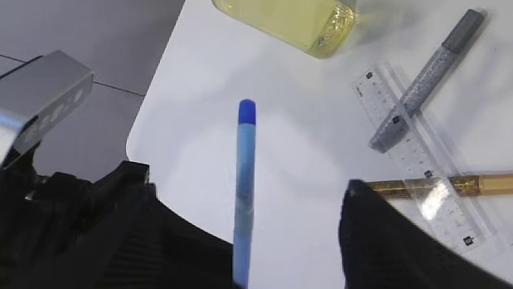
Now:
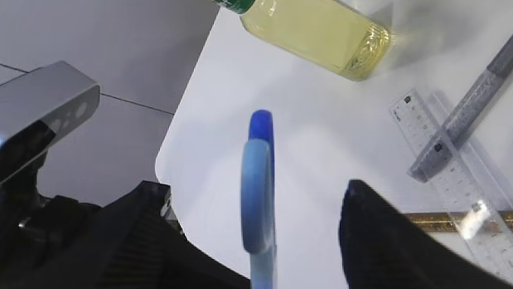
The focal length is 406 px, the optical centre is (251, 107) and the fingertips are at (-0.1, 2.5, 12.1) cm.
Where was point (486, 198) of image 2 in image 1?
[437, 165]
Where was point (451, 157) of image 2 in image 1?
[407, 128]
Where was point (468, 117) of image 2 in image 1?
[424, 91]
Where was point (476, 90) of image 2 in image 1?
[431, 66]
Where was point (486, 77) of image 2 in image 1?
[440, 53]
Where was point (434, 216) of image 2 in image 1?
[391, 184]
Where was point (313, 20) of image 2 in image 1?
out of view
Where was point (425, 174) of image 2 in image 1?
[384, 145]
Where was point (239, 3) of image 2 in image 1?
out of view
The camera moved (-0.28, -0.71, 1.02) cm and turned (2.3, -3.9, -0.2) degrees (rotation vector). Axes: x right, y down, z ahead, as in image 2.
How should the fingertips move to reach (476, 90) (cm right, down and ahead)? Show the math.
Same point in image 1: (431, 66)
Lens distortion: small
Without the rotation = (431, 66) rotated by (-2.3, 3.9, 0.2) degrees = (465, 82)
Disparity in x = 465 - 476 = -11 px
Pixels from centre = 465 - 251 = 214 px
Depth = (focal length × move right - pixels from centre × move ahead) / disparity = (406 × (-0.28) - 214 × 1.02) / (-11) = (-113.68 - 218.28) / (-11) = -331.96 / (-11) = 30.2 cm
Right of the camera ≈ 16.5 cm
Down from the camera ≈ -1.2 cm
Offset = (right, down, depth) - fingertips = (16.5, -1.2, 30.2) - (-0.1, 2.5, 12.1) = (16.6, -3.7, 18.1) cm
Would the fingertips close on that exact spot? no
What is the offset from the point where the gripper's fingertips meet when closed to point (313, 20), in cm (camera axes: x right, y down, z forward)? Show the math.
Same point in image 1: out of view, so can't triangulate
Estimated depth ≈ 35.5 cm
Right of the camera = (x - centre x) × depth / focal length = (313 - 251) × 35.5 / 406 = 5.4 cm
Down from the camera = (y - centre y) × depth / focal length = (20 - 107) × 35.5 / 406 = -7.6 cm
Offset = (right, down, depth) - fingertips = (5.4, -7.6, 35.5) - (-0.1, 2.5, 12.1) = (5.5, -10.1, 23.4) cm
Would the fingertips close on that exact spot? no
